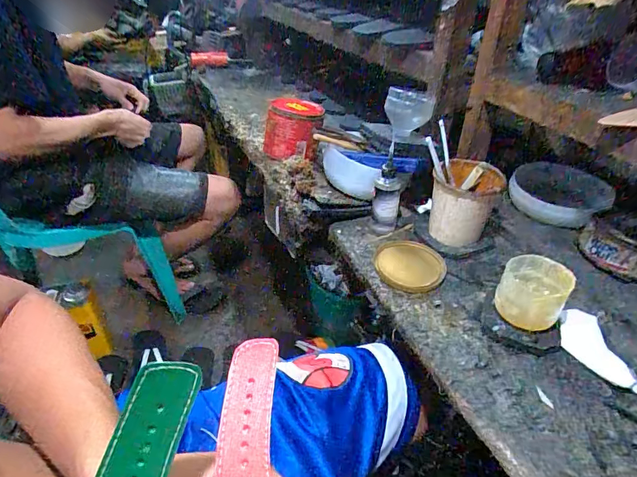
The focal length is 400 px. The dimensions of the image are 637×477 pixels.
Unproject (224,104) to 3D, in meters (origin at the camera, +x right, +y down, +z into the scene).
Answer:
(-0.254, -0.364, 1.075)

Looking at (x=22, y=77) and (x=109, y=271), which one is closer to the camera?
(x=22, y=77)

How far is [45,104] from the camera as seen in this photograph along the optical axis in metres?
0.74

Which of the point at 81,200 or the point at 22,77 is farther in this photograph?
the point at 81,200

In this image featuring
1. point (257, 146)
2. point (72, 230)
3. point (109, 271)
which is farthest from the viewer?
point (109, 271)

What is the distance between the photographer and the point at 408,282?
53.9 cm

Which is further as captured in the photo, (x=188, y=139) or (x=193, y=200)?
(x=188, y=139)

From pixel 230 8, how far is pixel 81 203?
0.77 m

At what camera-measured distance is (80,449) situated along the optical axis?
27.0 cm

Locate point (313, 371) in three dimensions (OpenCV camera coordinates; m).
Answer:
(-0.006, 0.168, 0.505)

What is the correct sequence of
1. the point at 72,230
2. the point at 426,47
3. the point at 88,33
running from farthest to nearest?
the point at 88,33, the point at 72,230, the point at 426,47

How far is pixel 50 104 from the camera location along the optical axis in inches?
29.46

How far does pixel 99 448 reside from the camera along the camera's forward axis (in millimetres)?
268

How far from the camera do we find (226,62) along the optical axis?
4.193 feet

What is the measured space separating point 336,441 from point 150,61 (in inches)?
61.48

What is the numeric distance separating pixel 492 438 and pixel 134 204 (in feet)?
2.98

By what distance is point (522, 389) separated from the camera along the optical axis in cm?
41.9

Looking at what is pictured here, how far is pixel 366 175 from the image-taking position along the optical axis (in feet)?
2.08

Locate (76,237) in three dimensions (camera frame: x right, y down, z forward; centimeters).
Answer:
(-58.7, -0.2, 94.6)

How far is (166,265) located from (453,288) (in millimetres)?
846

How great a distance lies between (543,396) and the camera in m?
0.41

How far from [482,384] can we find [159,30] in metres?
1.58

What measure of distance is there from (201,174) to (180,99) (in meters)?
0.56
